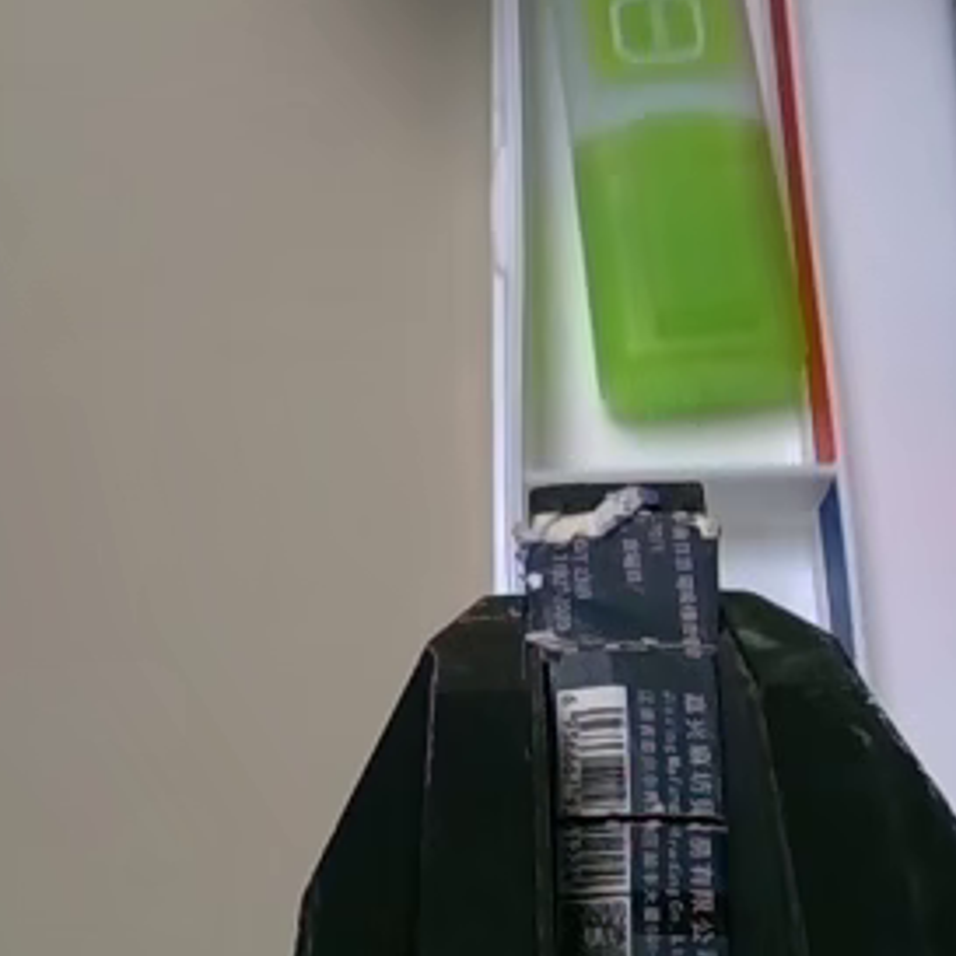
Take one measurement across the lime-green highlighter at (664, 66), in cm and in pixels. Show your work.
True size ≈ 2.4 cm
Edges: (565, 78), (750, 56)
Size in pixels = √((750 - 565)² + (78 - 56)²) = 186 px
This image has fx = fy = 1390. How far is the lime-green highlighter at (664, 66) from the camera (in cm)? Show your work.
Depth = focal length × true size / size in pixels = 1390 × 2.4 / 186 = 17.9 cm
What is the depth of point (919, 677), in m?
0.157
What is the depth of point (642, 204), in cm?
17.2
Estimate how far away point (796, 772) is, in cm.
9.1
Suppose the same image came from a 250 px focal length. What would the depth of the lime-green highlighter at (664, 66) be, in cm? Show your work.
Depth = focal length × true size / size in pixels = 250 × 2.4 / 186 = 3.2 cm
